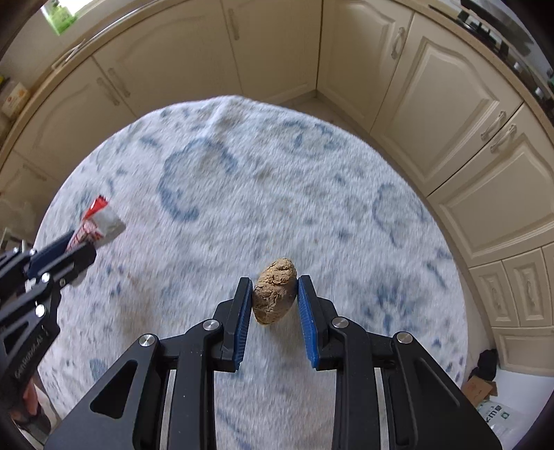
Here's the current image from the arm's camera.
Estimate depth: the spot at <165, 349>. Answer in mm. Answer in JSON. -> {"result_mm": 63}
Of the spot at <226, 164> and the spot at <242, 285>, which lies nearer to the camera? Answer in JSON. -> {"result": "spot at <242, 285>"}
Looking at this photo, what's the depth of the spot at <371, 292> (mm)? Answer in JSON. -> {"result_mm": 128}
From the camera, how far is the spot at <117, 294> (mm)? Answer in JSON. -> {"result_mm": 136}
